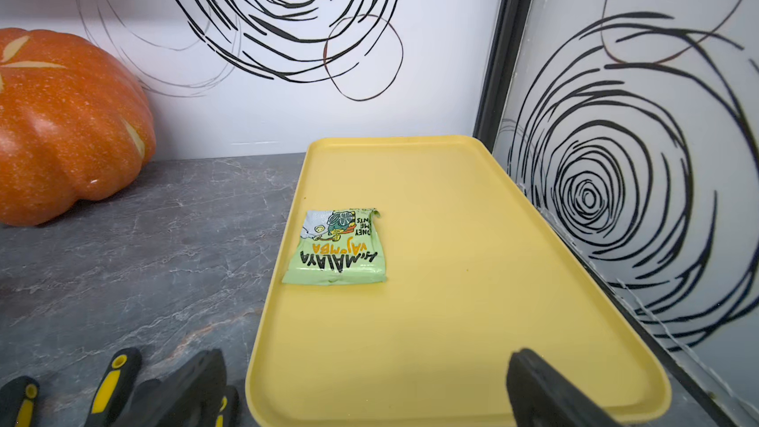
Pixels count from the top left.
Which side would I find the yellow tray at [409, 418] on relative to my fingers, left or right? right
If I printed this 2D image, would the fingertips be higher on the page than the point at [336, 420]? yes
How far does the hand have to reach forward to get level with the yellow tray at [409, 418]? 4 cm
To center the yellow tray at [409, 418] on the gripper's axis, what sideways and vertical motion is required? right 3 cm, down 11 cm
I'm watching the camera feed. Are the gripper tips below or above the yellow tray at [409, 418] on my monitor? above
